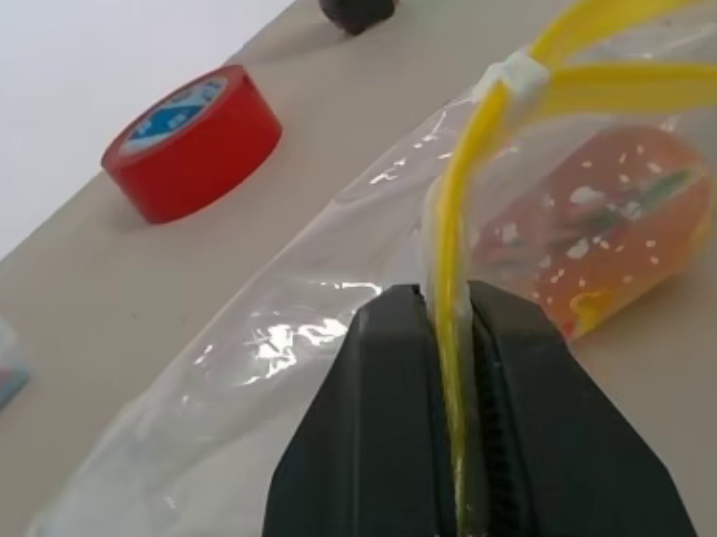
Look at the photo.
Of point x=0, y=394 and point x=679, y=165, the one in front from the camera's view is point x=679, y=165.
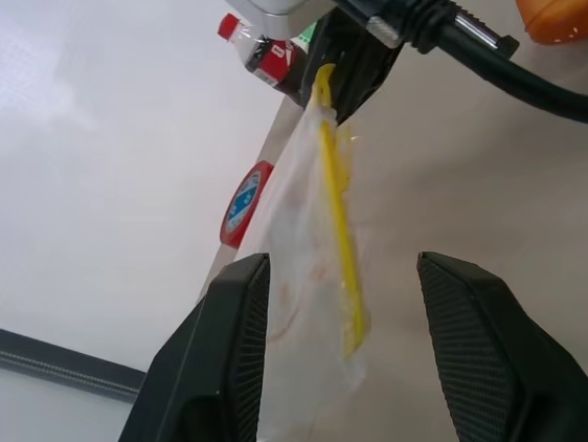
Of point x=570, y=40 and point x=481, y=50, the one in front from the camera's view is point x=481, y=50.
